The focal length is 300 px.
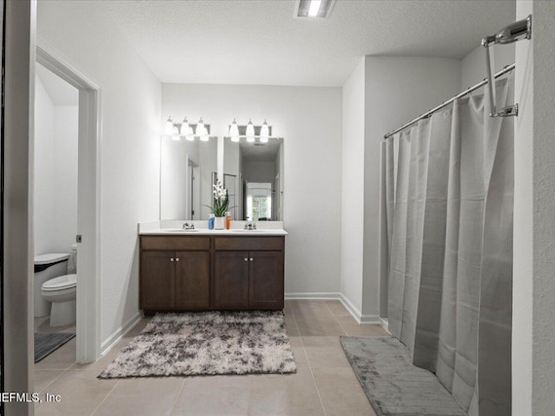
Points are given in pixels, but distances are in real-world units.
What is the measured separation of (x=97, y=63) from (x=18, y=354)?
7.16 ft

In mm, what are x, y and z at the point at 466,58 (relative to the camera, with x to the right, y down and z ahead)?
(1800, -1425, 2908)

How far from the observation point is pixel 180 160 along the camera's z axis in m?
3.47

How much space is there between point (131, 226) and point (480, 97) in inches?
108

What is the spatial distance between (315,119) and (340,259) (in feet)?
5.61

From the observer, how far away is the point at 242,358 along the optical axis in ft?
6.94

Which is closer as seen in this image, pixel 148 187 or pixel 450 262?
pixel 450 262

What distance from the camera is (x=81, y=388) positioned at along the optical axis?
174 centimetres

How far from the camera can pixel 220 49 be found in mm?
2697

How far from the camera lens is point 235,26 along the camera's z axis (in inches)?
92.8

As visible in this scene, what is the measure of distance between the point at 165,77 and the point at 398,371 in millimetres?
3516

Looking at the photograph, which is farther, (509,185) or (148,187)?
(148,187)

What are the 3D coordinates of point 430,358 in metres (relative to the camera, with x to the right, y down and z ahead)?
(1.00, 0.98, 1.98)

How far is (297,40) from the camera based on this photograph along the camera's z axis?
2.57 meters

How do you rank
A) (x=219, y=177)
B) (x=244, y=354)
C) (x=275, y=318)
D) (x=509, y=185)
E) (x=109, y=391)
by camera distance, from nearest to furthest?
(x=509, y=185) < (x=109, y=391) < (x=244, y=354) < (x=275, y=318) < (x=219, y=177)

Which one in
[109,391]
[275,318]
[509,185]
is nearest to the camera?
[509,185]

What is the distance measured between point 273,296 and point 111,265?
1494 mm

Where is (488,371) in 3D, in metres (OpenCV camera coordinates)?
(1.00, 0.78, 1.45)

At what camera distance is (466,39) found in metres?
2.64

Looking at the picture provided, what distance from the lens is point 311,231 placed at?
141 inches

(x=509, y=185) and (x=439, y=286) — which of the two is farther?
(x=439, y=286)

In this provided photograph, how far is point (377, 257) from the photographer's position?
9.46ft

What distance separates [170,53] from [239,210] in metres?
1.79
